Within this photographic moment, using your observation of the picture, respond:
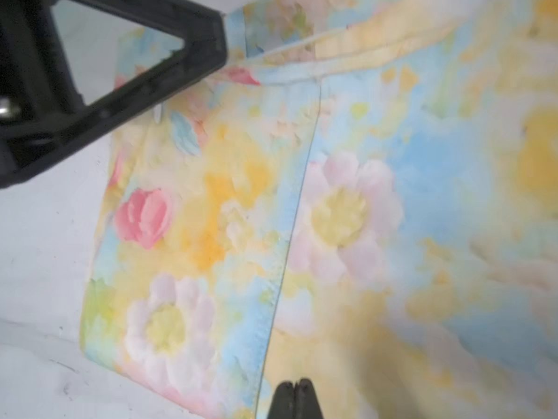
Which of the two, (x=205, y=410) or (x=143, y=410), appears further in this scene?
(x=143, y=410)

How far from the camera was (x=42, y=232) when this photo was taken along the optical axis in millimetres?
272

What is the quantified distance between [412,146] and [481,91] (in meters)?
0.026

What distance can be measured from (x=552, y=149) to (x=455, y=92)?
0.110 ft

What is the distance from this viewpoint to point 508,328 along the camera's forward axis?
9.3 cm

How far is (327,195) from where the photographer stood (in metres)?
0.130

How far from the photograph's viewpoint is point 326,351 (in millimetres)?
122

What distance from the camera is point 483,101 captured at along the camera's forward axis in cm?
10.0

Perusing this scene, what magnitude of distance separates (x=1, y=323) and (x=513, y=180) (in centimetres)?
38.5

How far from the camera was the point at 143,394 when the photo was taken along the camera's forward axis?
0.188m

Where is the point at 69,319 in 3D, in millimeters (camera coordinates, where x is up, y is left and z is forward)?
(-76, 153, 237)

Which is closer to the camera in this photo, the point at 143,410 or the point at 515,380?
the point at 515,380

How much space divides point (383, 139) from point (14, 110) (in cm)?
12.2

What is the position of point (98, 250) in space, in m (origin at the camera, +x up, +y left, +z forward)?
(-0.024, 0.112, 0.201)

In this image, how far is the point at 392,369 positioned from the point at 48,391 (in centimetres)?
25.8

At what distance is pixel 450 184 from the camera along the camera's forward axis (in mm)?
104

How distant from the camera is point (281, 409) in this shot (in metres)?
0.078

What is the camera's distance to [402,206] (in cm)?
11.4

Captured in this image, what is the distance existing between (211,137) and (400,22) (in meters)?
0.099

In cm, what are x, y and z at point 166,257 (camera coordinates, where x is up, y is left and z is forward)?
(-2.4, 6.0, 17.1)

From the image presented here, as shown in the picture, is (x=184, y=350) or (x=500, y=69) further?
(x=184, y=350)

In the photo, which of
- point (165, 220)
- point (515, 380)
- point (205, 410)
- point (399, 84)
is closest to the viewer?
point (515, 380)

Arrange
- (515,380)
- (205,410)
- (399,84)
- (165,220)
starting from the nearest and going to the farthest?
(515,380), (399,84), (205,410), (165,220)
